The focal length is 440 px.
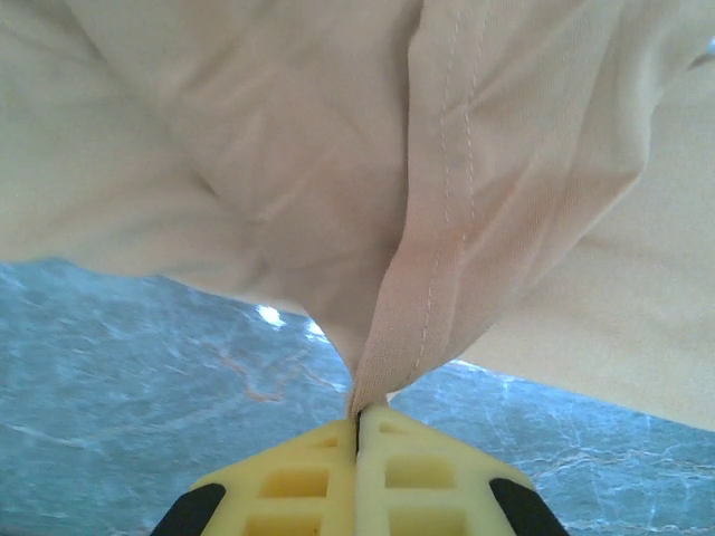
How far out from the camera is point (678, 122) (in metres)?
0.11

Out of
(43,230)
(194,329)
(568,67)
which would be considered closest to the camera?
(568,67)

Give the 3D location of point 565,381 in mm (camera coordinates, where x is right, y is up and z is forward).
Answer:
(68, -35, 138)

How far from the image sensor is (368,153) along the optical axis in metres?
0.12

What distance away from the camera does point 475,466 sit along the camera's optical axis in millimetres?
65

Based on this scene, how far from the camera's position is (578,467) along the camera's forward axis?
0.15 metres

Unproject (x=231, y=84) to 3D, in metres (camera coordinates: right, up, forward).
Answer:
(-0.032, 0.049, 0.115)

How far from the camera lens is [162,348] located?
0.16 m

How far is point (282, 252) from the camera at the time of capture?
0.418ft

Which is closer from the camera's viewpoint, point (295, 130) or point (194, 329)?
point (295, 130)

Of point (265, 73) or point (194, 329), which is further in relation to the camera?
point (194, 329)

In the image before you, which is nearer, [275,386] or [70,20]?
[70,20]

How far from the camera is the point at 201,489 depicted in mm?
62

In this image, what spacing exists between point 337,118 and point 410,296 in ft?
0.17

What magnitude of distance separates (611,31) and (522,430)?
122 millimetres

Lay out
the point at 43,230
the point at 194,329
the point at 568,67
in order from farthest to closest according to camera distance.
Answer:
the point at 194,329 → the point at 43,230 → the point at 568,67

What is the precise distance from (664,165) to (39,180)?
177mm

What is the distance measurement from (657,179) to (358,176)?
0.08 m

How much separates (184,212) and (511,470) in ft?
0.36

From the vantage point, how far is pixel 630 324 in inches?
5.04

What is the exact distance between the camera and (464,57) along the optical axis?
108 millimetres

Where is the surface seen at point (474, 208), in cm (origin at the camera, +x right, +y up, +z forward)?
(3.2, 1.6, 11.7)

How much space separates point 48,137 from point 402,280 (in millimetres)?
110
